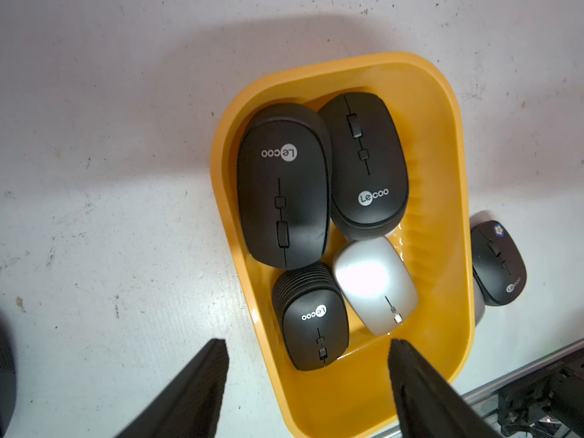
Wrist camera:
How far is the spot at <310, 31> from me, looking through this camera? about 18.6 cm
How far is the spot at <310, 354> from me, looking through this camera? about 21.0 cm
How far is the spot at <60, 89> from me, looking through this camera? about 16.2 cm
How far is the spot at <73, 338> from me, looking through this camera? about 19.0 cm
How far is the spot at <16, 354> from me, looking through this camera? about 18.4 cm
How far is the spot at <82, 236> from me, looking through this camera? about 17.9 cm
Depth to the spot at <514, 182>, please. about 25.8 cm
